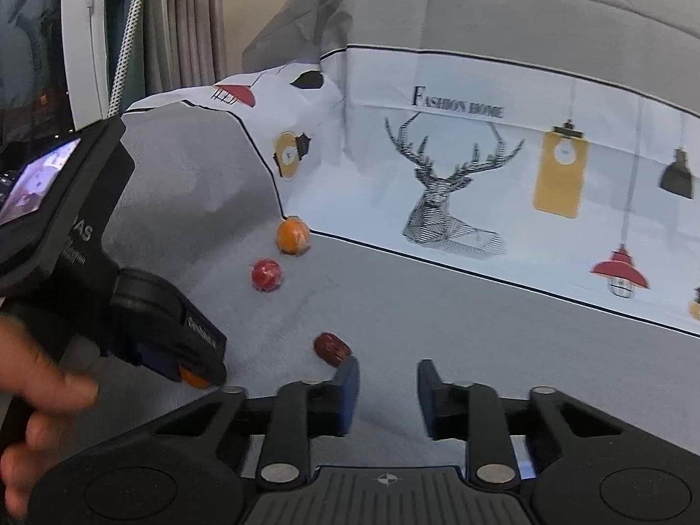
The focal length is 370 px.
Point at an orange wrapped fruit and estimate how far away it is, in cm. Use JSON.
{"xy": [293, 234], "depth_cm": 39.5}
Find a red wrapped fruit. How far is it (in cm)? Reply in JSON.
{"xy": [267, 274], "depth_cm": 34.9}
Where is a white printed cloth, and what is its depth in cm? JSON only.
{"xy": [466, 188], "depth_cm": 46.3}
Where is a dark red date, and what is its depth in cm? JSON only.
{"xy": [332, 346], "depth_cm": 29.0}
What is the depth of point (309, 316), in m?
0.337
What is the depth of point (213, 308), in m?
0.335
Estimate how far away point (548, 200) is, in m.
0.428
